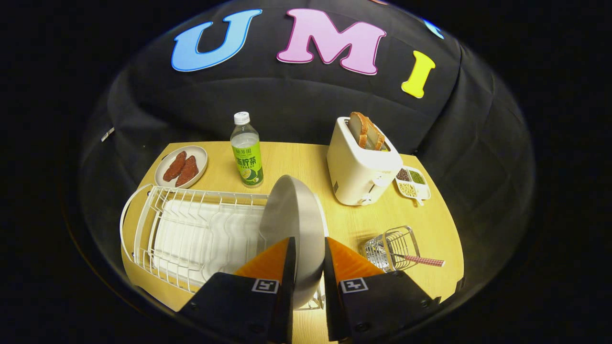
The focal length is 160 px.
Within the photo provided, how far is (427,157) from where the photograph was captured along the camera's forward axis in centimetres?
77.8

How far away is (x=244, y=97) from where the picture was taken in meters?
0.422

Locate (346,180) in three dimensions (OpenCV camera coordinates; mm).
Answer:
(78, 5, 330)

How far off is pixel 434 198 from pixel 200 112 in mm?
933

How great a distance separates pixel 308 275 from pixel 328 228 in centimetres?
25.0

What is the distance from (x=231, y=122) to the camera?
1.603ft

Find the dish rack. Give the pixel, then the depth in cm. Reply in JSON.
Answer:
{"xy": [191, 229], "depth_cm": 26.1}

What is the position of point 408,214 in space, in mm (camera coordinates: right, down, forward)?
(287, 121, 384)

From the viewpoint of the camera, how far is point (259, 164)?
0.344 m

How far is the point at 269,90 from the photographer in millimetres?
422

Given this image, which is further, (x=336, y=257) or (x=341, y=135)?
(x=341, y=135)

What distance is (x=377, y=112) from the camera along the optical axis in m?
0.554

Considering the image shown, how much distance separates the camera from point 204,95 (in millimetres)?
370

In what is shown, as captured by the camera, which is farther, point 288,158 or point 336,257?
point 288,158

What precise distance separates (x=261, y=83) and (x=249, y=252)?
53.5cm

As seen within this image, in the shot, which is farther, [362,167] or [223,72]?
[223,72]

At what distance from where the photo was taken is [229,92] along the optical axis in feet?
1.292

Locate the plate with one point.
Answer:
[291,215]

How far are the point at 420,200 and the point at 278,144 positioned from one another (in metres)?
0.523
